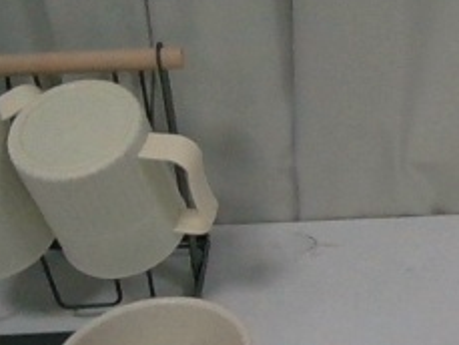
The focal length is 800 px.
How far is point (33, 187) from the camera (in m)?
0.426
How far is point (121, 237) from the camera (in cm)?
45.9
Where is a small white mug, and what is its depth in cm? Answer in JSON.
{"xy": [93, 165], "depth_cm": 41.5}
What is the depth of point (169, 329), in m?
0.420
